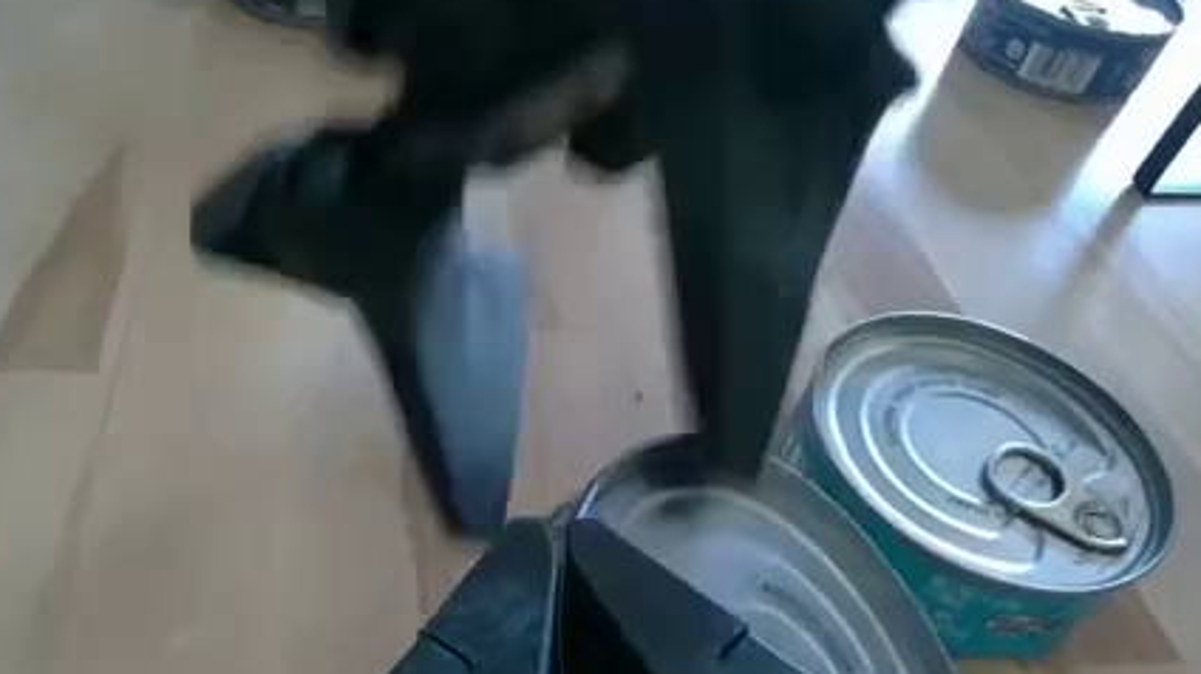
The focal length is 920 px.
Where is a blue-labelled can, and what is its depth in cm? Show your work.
Position in the image: (992, 468)
Endpoints: (868, 321), (1095, 603)
Apparent size = √((1095 − 868)² + (603 − 321)²) = 362 px
True size ≈ 8.5 cm
Depth = focal length × true size / apparent size = 920 × 8.5 / 362 = 21.6 cm
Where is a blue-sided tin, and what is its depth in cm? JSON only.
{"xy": [1074, 21], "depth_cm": 39.6}
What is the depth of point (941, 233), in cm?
33.3
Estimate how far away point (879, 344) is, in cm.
23.8
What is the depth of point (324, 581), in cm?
21.3
